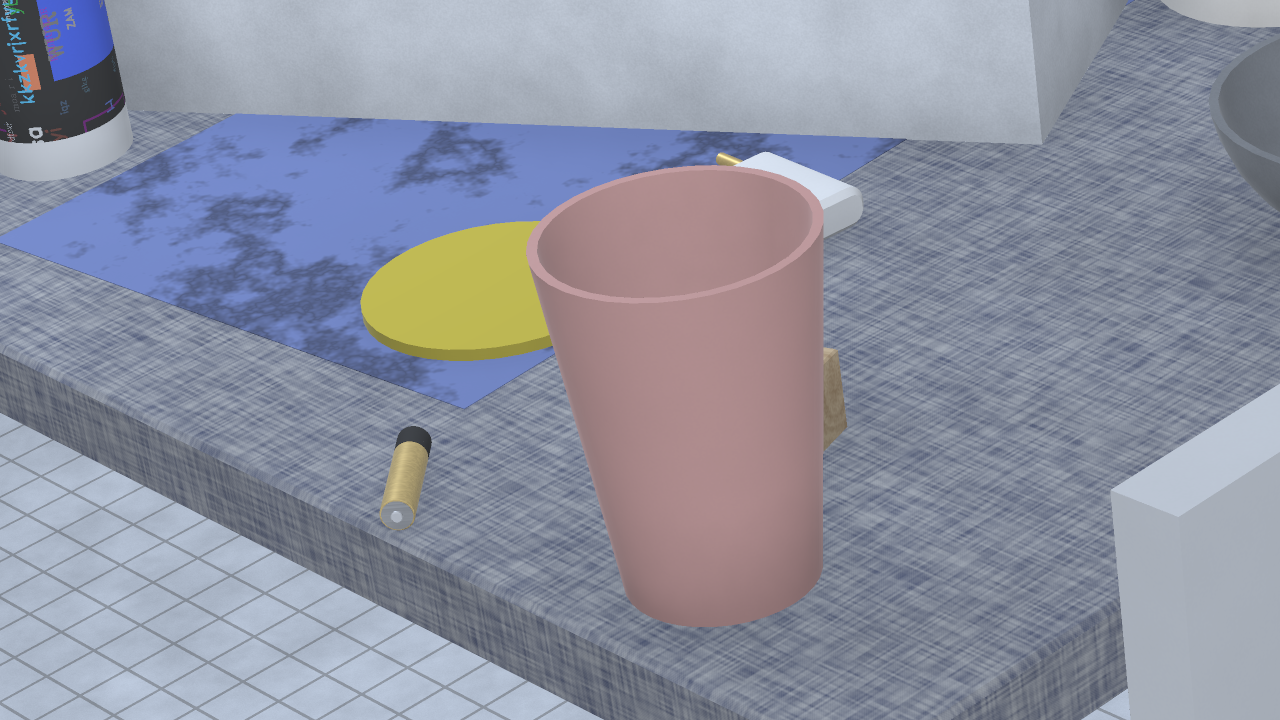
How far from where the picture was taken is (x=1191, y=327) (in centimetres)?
121.0

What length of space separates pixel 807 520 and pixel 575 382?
0.254 ft

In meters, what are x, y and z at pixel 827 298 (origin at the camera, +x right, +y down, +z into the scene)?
(0.059, -0.019, 1.259)

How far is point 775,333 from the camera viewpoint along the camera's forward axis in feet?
3.451

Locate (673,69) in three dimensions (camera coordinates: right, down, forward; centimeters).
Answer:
(1.2, -10.0, 137.2)

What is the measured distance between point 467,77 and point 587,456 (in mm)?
340

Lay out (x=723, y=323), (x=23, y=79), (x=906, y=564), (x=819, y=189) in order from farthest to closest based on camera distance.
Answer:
1. (x=23, y=79)
2. (x=819, y=189)
3. (x=906, y=564)
4. (x=723, y=323)

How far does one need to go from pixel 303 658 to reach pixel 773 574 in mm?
1597

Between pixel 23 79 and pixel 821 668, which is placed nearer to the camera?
pixel 821 668

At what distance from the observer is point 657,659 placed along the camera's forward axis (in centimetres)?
108.6

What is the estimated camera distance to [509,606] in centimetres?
112.7

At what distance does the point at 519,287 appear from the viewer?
1284mm

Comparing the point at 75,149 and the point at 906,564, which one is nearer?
the point at 906,564

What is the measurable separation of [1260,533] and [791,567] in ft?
0.727

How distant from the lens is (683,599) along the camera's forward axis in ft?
3.586

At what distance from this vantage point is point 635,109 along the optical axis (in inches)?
54.53

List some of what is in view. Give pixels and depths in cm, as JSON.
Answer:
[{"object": "coaster", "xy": [459, 297], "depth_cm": 128.3}, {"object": "battery", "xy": [405, 478], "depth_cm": 117.2}]

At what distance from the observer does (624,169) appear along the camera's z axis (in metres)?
1.361
